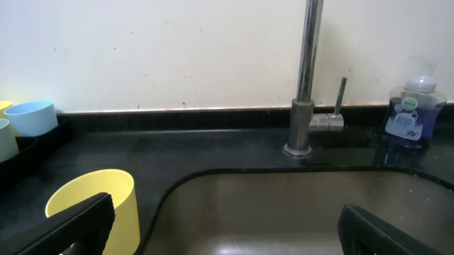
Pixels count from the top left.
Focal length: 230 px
Are my fingertips within 5 inches of the faucet seen at (306, 121)? Reply YES or NO.
NO
How big is the gap between the gripper tips and the yellow cup seen at (111, 180)? Answer in a sentence.
The gap from the gripper tips to the yellow cup seen at (111, 180) is around 8.2 inches.
